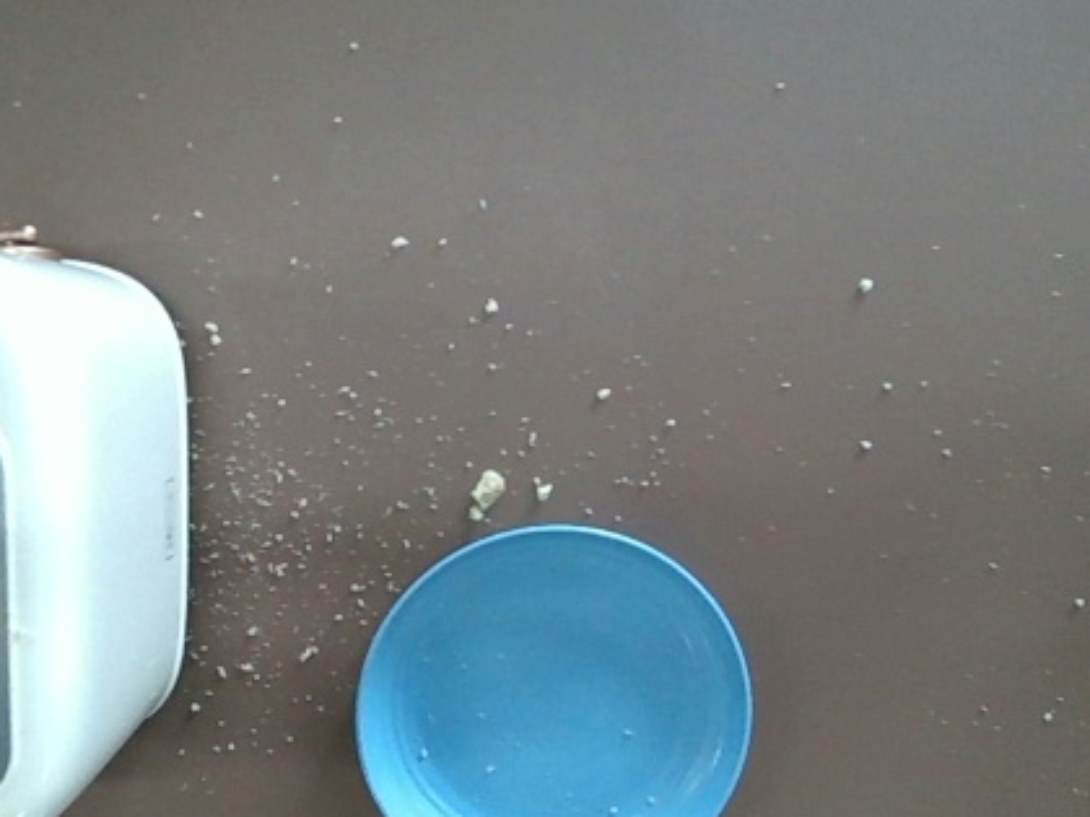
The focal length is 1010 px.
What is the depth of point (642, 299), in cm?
49.5
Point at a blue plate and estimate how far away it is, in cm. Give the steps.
Position in the image: (554, 701)
Edges: (359, 714), (751, 714)
Span in the image = 751 − 359 = 392 px
Physical span ≈ 19.5 cm
Distance = focal length × physical span ÷ span in the image = 1010 × 19.5 ÷ 392 = 50.2 cm
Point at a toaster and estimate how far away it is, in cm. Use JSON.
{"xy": [1, 395], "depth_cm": 33.4}
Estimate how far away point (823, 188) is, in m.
0.489
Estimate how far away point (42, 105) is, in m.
0.473
